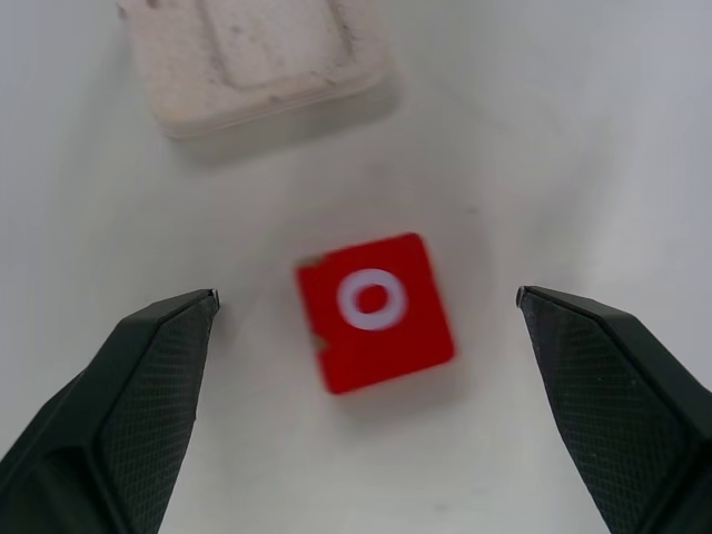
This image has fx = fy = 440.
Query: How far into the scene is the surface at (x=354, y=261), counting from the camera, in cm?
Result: 10.3 cm
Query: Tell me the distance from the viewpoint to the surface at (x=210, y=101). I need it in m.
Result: 0.112 m
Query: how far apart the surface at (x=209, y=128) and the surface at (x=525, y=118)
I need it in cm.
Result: 8.9 cm
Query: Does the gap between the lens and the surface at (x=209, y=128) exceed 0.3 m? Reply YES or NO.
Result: NO
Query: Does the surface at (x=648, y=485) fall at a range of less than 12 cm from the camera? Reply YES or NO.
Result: YES
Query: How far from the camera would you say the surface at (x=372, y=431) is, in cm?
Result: 9.8 cm
